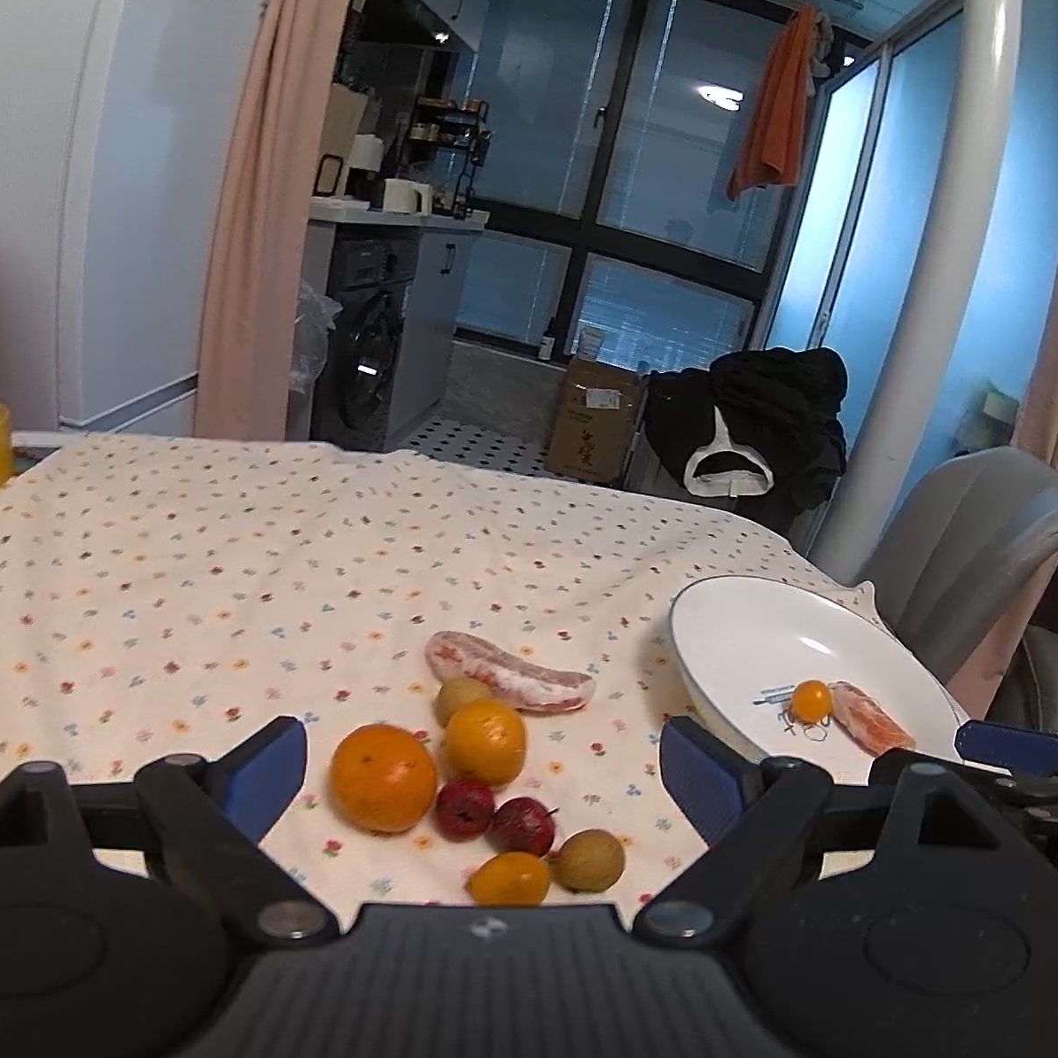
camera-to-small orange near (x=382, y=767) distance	0.237 meters.
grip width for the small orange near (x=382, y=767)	0.041 meters.
